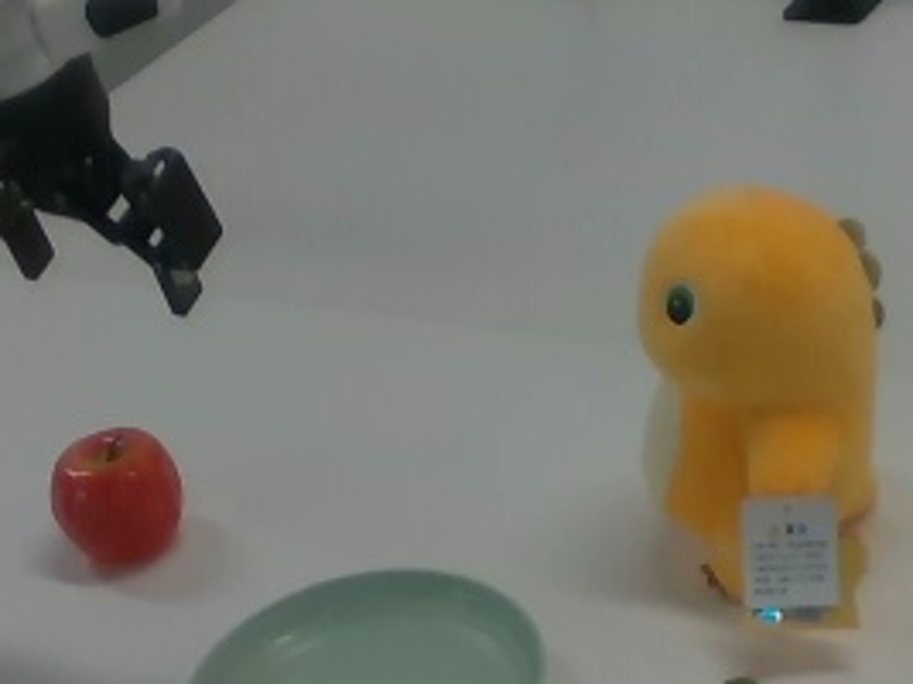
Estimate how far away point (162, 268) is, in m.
1.032
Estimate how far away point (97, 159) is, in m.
0.987
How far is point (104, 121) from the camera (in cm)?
98.6
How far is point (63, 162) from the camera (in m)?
0.973
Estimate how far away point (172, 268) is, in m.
1.038
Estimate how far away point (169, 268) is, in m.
1.039
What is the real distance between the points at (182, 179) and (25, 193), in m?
0.082
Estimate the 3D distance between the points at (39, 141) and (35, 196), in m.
0.073
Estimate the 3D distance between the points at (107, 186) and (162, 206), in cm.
3.1
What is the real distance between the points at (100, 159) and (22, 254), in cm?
11.9
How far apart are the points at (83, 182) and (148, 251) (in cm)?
4.7
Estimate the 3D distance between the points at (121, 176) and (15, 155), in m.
0.054
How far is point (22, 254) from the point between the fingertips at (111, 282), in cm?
4.8
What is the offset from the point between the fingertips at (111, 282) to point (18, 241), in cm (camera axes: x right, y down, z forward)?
-4.6, -2.1, -0.9
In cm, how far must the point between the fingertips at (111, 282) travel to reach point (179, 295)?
5.2
